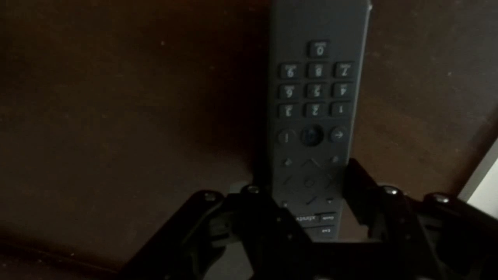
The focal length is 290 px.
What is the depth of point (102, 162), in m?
0.163
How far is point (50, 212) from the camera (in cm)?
16.9
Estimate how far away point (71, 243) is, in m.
0.177
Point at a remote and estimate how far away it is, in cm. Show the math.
Pixel: (315, 120)
Endpoints: (267, 109), (353, 121)
Apparent size = sqrt((353 - 267)^2 + (121 - 109)^2) = 87 px
Actual size ≈ 4.4 cm
Depth = focal length * actual size / apparent size = 290 * 4.4 / 87 = 14.7 cm
